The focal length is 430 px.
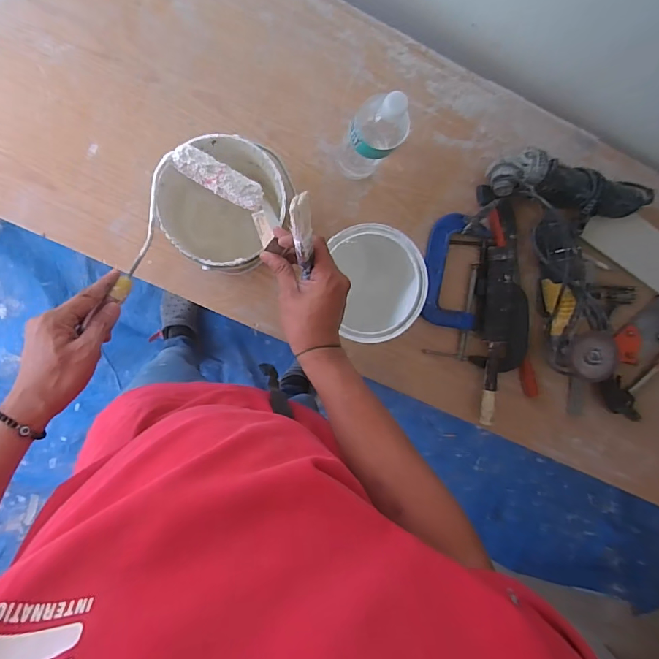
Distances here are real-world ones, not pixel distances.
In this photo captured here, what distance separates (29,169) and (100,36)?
0.258 m

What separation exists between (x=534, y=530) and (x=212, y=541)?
178.6cm

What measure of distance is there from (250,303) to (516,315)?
0.494 m

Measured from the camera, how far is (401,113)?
539mm

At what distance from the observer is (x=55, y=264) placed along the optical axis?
49.70 inches

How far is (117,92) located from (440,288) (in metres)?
0.673

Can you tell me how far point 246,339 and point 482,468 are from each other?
937 mm

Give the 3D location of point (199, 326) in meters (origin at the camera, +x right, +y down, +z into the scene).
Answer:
(-0.425, -0.011, 1.387)

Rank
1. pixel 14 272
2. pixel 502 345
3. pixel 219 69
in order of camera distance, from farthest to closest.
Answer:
pixel 14 272 → pixel 502 345 → pixel 219 69

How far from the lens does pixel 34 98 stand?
686 millimetres

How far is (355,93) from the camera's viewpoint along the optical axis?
0.754m

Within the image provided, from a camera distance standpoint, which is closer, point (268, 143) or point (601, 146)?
point (268, 143)

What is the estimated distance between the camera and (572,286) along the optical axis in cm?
78.9

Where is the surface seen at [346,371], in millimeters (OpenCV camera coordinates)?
(18, 44, 470)

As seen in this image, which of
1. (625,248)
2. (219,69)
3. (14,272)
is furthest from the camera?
(14,272)

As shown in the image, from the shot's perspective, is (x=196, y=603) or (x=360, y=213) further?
(x=360, y=213)

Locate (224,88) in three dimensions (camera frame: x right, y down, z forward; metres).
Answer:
(-0.186, -0.428, 0.730)

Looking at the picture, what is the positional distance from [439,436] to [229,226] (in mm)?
1125

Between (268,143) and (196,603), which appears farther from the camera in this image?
(268,143)

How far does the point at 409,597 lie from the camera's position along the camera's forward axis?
0.900 feet

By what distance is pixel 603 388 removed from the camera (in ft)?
2.889

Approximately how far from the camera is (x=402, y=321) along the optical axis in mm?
623

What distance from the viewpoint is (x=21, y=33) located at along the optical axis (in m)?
0.665
